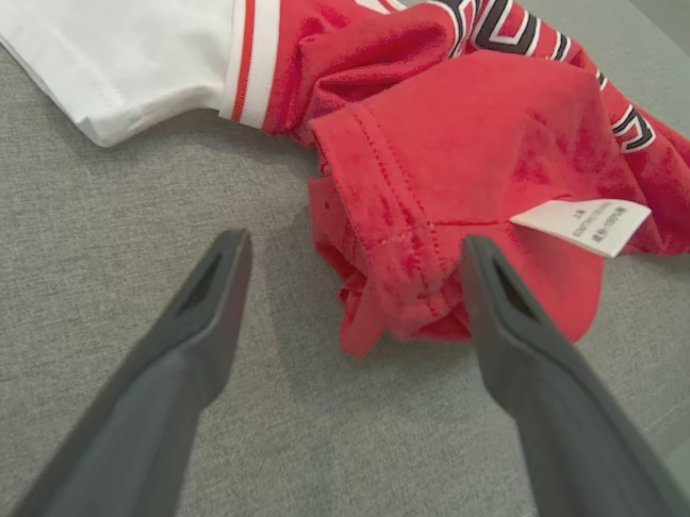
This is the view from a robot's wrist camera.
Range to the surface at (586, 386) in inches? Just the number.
2.8
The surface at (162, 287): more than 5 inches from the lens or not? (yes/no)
Yes
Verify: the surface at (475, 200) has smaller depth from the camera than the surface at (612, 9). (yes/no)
Yes
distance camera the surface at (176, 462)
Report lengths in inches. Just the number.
2.9
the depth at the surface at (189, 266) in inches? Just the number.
6.9
